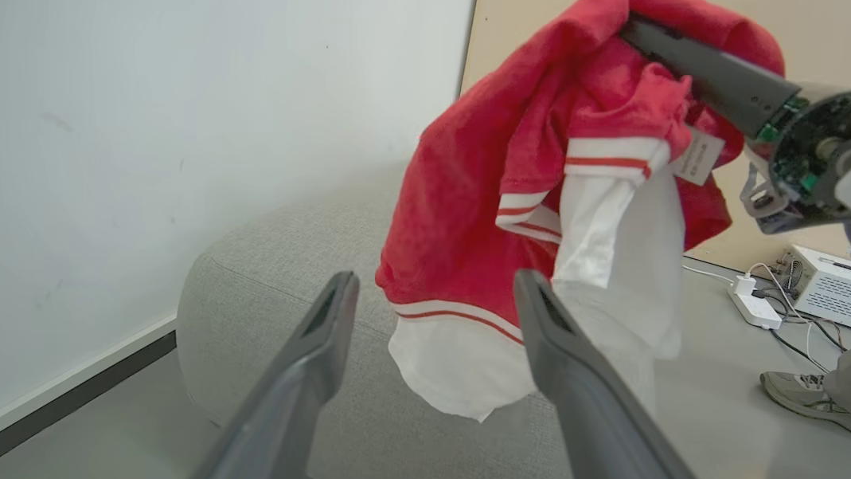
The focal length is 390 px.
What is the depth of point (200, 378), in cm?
47.1
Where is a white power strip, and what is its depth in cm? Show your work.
Pixel: (752, 310)
Endpoints: (736, 278), (769, 328)
Size in the image = √((769 - 736)² + (328 - 278)²) = 60 px
Actual size ≈ 17.5 cm
Distance from the camera = focal length · actual size / size in the image = 390 · 17.5 / 60 = 113.8 cm
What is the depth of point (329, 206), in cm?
53.5
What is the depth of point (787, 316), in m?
1.112
